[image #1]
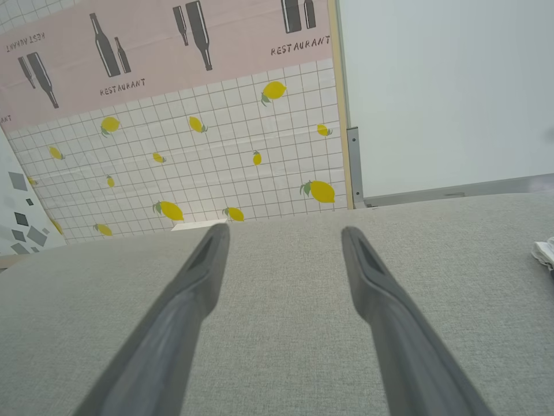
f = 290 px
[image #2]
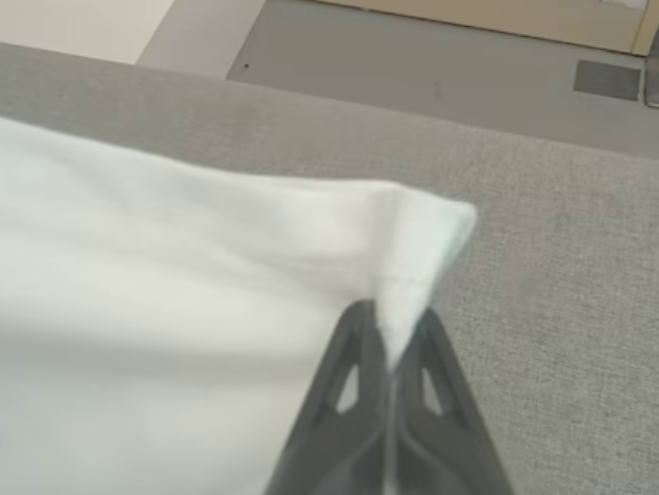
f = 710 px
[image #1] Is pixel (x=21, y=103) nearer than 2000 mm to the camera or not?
Yes
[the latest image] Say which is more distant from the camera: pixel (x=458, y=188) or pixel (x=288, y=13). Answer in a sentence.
Given pixel (x=458, y=188) and pixel (x=288, y=13), the farther one from the lens is pixel (x=288, y=13).
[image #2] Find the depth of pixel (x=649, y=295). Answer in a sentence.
Pixel (x=649, y=295) lies at roughly 267 mm from the camera.
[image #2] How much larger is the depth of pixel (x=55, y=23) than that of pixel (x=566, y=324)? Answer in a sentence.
The camera's distance to pixel (x=55, y=23) is greater than its distance to pixel (x=566, y=324) by 458 mm.
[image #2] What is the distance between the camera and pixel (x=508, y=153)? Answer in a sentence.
The camera is separated from pixel (x=508, y=153) by 325 mm.
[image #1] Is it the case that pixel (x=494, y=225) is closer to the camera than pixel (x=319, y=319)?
No
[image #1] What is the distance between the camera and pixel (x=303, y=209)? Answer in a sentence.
The camera depth at pixel (x=303, y=209) is 1026 mm.
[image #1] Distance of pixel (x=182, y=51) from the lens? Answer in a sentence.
From where the picture was taken, pixel (x=182, y=51) is about 866 mm away.
